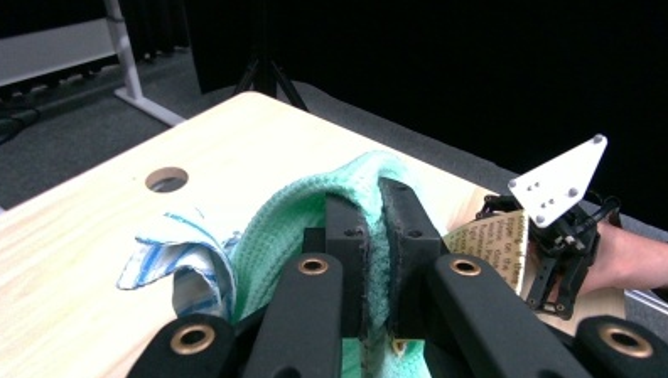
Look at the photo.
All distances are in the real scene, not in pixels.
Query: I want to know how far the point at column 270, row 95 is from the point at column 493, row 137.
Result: Approximately 3.3 ft
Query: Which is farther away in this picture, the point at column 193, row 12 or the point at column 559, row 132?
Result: The point at column 193, row 12
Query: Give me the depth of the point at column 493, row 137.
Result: Approximately 4.2 ft
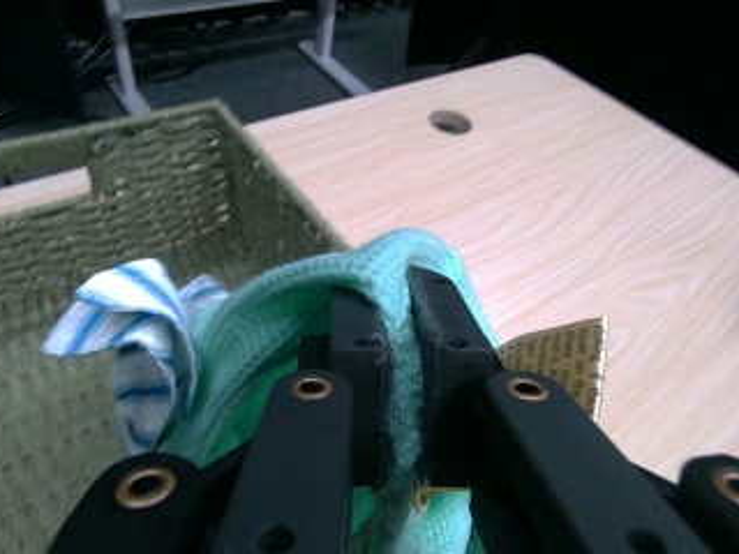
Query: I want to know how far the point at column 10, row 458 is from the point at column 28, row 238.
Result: Approximately 0.4 ft
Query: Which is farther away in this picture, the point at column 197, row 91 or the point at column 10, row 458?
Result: The point at column 197, row 91
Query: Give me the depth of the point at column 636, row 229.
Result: Approximately 1.6 ft
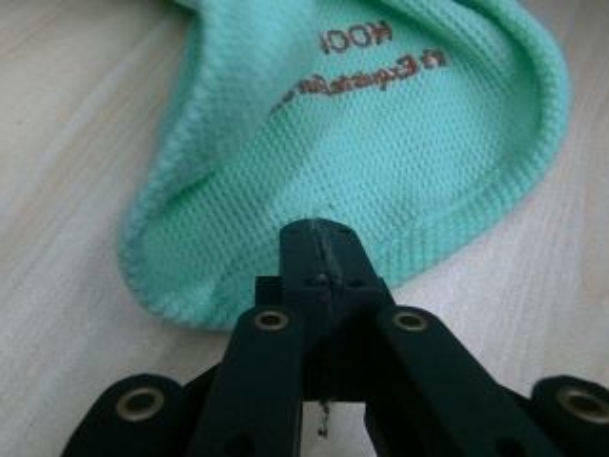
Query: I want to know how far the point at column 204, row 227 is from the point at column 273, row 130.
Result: Approximately 0.1 ft
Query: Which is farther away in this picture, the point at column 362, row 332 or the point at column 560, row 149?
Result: The point at column 560, row 149
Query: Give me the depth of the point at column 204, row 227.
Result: Approximately 0.3 ft
